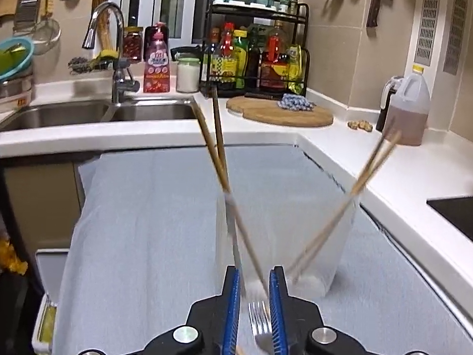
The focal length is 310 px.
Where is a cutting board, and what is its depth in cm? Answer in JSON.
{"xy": [281, 112], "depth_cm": 92.0}
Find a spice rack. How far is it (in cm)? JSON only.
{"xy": [256, 46], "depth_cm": 113.1}
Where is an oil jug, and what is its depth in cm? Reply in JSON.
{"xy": [407, 107], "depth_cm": 79.5}
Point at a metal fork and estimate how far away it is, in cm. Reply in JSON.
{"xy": [261, 323], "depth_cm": 32.3}
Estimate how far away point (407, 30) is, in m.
0.85
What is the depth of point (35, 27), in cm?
85.9
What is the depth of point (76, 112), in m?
0.98
